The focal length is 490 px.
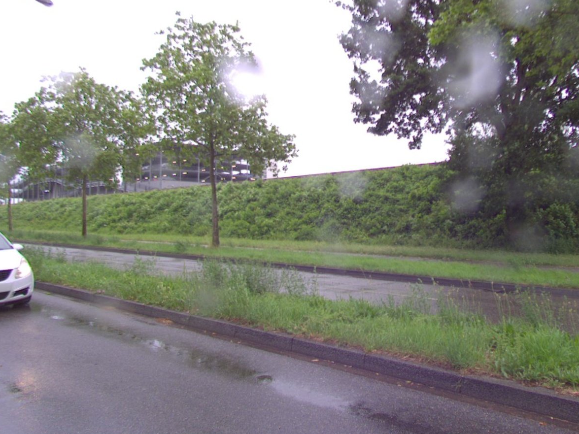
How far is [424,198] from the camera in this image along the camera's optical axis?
31.8 metres

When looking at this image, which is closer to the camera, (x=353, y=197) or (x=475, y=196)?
(x=475, y=196)

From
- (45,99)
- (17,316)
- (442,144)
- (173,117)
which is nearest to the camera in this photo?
(17,316)

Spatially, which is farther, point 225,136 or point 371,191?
point 371,191

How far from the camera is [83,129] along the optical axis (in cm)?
3300

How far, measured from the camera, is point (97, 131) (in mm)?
32351

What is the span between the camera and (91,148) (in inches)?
1210

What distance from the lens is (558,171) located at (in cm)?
1904

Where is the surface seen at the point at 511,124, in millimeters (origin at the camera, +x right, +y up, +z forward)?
(10995, 4443, 23393)

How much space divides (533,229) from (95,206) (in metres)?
64.0

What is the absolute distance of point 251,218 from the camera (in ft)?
136

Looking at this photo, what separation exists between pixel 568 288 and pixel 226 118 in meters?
16.3

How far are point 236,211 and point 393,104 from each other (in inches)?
1008

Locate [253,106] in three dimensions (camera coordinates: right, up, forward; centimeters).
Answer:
(-154, 467, 2154)

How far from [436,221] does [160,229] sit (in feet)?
95.8

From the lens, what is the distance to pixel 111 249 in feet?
88.9

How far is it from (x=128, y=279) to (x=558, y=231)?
812 inches

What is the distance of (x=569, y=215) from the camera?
23.0 m

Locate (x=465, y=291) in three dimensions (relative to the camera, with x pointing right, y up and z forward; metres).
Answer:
(4.34, -1.79, 11.76)

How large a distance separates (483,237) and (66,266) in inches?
811

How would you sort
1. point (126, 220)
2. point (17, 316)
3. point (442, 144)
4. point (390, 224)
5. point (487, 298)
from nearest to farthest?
point (17, 316) < point (487, 298) < point (390, 224) < point (126, 220) < point (442, 144)

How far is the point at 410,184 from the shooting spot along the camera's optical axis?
34703mm

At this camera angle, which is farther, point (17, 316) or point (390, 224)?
point (390, 224)
